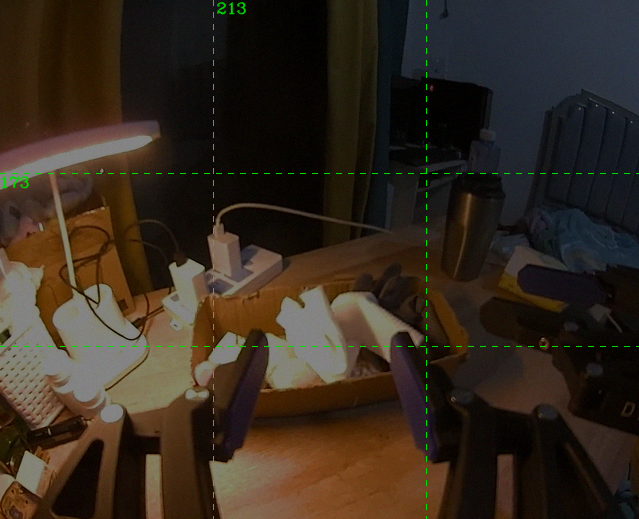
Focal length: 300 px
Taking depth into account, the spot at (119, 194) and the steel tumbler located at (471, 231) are 53.3 centimeters apart.
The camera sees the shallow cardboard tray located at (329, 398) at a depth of 24.1 centimeters.
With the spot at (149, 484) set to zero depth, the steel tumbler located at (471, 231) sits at 22.6 centimeters.
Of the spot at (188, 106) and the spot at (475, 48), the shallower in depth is the spot at (188, 106).
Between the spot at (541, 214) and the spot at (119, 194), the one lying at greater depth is the spot at (541, 214).
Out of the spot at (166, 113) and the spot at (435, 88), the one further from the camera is the spot at (435, 88).
